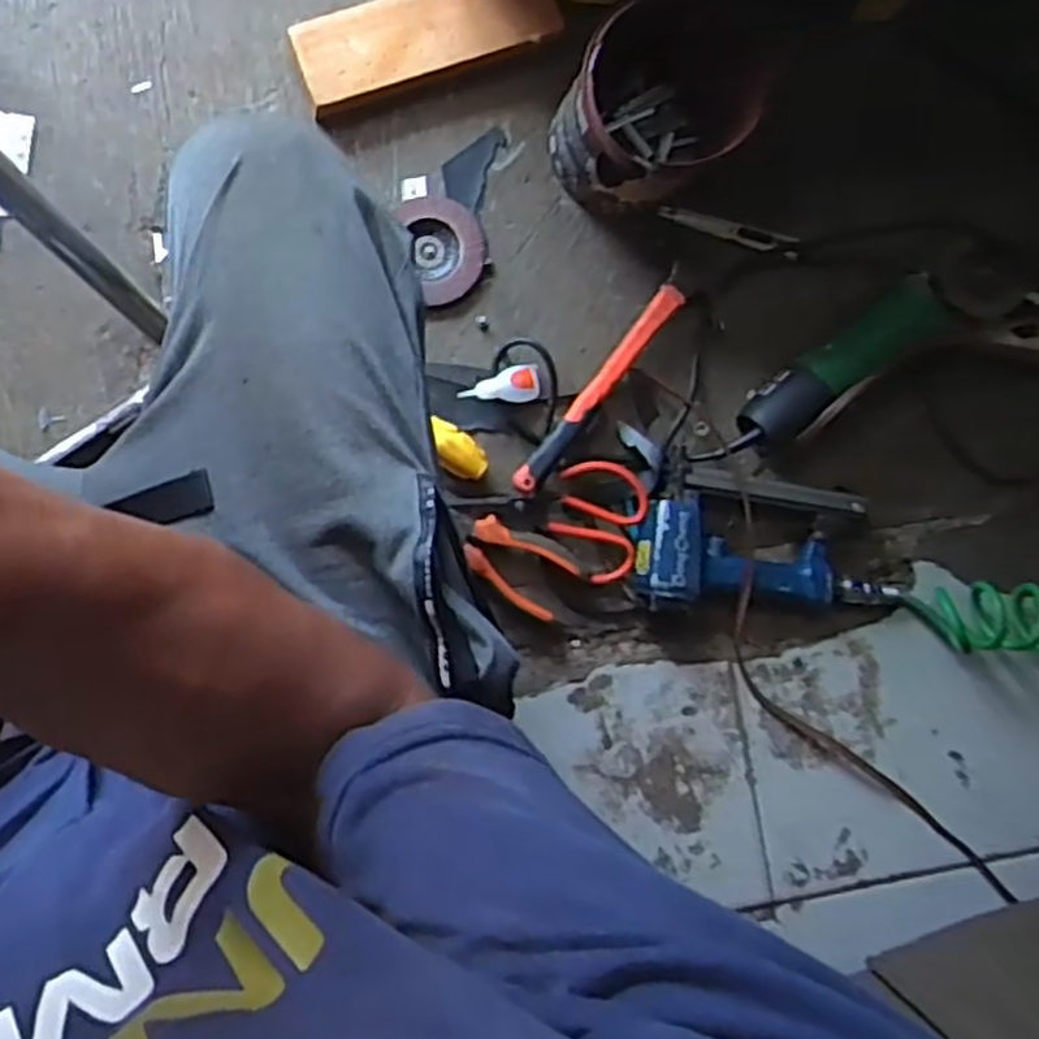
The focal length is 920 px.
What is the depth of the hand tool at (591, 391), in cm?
80.6
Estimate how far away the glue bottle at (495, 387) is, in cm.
80.8
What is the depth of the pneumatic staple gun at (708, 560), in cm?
79.5
